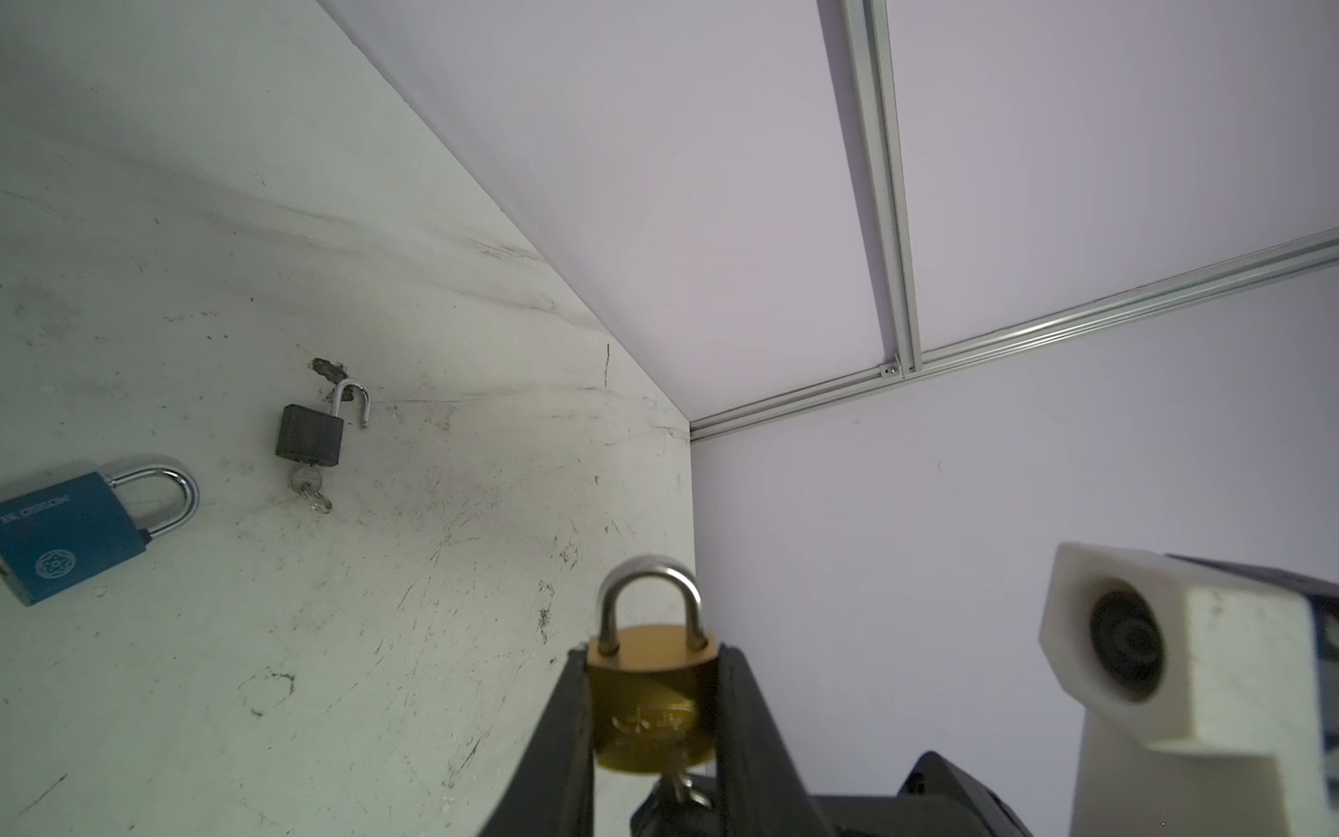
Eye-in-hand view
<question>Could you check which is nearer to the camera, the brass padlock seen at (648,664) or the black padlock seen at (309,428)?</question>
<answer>The brass padlock is nearer.</answer>
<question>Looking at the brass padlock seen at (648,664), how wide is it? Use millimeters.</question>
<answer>roughly 24 mm</answer>
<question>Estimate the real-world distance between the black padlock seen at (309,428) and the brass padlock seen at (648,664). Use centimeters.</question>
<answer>It's about 28.7 cm.</answer>
